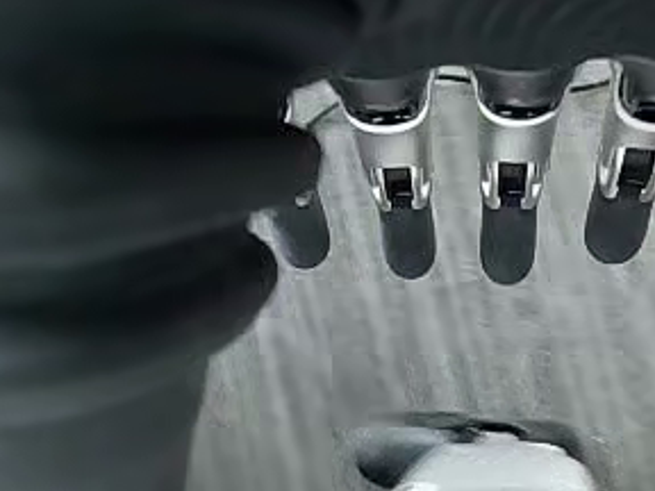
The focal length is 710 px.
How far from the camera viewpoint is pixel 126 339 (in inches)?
2.25

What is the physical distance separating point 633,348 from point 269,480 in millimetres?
359

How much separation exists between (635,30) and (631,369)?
1.899ft

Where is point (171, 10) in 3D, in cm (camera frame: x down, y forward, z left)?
(-1.5, 5.2, 1.0)

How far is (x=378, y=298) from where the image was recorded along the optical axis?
67.8 centimetres

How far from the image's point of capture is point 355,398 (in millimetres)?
663

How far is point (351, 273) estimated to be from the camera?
27.24 inches

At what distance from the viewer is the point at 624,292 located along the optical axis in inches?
24.18

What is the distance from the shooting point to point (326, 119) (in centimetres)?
73.4

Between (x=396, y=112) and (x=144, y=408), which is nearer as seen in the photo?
(x=144, y=408)

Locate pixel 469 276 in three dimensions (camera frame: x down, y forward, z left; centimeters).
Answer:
(2.8, 65.8, -13.1)

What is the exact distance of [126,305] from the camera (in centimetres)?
5.7

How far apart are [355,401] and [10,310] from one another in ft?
2.066

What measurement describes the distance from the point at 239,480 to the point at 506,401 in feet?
0.864

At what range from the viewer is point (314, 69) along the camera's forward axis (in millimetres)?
68

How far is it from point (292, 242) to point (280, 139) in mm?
149

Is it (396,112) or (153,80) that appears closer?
(153,80)

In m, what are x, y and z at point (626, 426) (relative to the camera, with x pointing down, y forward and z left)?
(0.157, 0.588, -0.262)

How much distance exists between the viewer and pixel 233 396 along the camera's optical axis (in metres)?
0.698

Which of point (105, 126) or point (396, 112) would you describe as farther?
point (396, 112)
